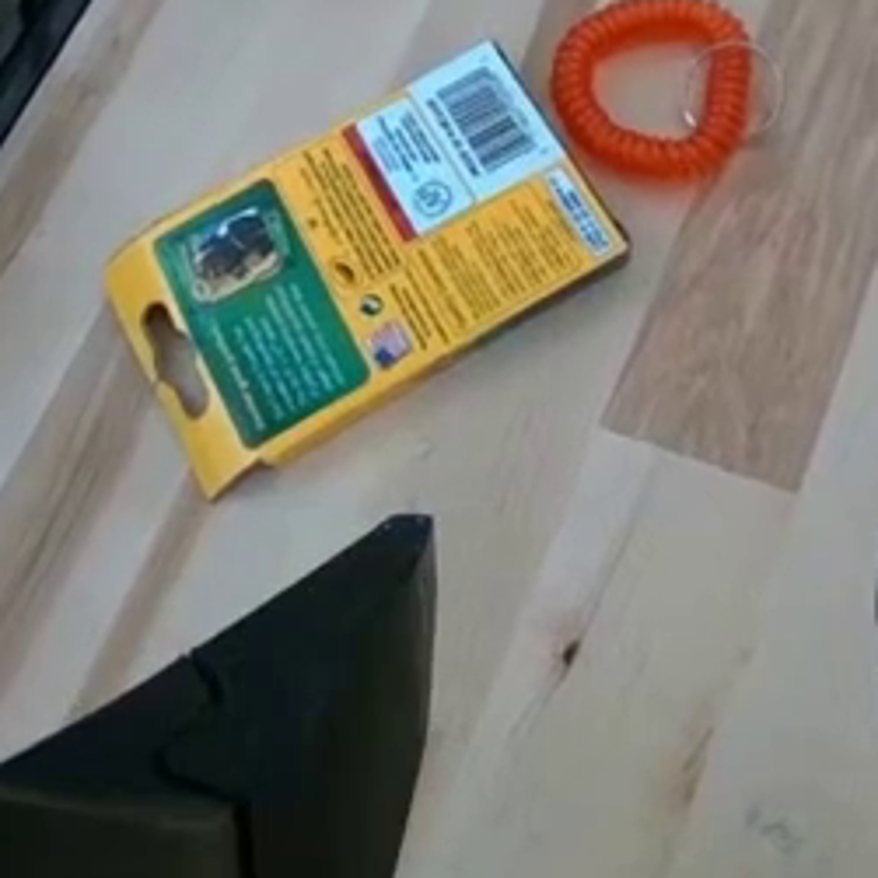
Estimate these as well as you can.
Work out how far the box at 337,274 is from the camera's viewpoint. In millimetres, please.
268mm
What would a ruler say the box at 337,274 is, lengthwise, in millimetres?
113mm
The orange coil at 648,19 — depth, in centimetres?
28.9cm
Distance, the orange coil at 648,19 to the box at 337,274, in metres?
0.103m
